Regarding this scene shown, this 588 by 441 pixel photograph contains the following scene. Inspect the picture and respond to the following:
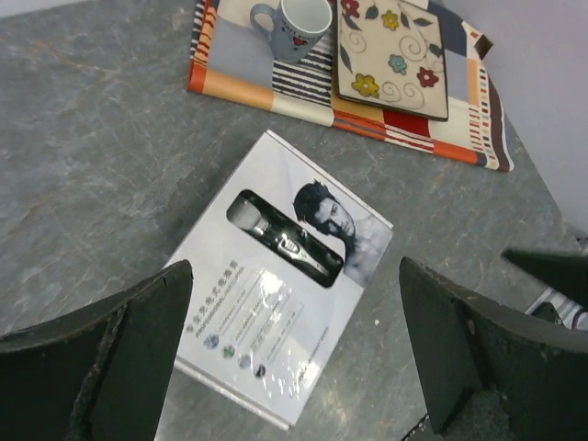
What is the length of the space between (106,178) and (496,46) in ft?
2.356

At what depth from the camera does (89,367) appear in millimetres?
76

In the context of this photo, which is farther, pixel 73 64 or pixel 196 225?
pixel 73 64

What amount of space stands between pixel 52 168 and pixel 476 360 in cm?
45.5

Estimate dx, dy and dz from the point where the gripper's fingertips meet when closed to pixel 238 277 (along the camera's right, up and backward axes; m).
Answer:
(-0.064, -0.041, -0.239)

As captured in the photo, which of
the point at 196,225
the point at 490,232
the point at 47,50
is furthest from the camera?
the point at 490,232

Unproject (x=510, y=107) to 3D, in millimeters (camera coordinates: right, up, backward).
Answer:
(420, 227, -708)

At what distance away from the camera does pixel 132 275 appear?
0.407 m

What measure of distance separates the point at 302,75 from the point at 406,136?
18.8cm

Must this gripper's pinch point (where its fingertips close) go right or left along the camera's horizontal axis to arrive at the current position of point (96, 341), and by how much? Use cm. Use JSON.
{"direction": "left", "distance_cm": 4.3}

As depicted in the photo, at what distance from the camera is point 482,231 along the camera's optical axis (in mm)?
610

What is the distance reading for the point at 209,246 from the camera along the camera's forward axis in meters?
0.383

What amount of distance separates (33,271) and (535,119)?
83.6 centimetres

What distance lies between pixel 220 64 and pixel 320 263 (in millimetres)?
300

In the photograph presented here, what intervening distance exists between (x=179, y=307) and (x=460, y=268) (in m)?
0.542

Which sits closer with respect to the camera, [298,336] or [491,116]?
[298,336]

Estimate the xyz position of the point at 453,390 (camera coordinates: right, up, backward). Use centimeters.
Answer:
(4.2, -4.6, -9.8)

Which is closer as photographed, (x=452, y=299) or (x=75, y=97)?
(x=452, y=299)

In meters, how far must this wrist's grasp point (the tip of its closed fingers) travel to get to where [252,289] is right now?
0.253

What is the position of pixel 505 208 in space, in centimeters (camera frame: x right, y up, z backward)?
(37.0, 2.5, -64.0)

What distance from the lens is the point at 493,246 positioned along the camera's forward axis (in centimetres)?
61.3

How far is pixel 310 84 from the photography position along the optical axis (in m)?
0.535

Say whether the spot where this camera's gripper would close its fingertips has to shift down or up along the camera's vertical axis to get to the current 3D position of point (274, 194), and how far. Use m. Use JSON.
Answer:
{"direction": "up", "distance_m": 0.051}

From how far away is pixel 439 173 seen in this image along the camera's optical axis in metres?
0.599

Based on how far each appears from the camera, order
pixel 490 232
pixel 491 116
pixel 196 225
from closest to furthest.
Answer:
pixel 196 225 → pixel 490 232 → pixel 491 116

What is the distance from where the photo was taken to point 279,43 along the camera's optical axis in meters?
0.485

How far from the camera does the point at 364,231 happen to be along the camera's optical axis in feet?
1.494
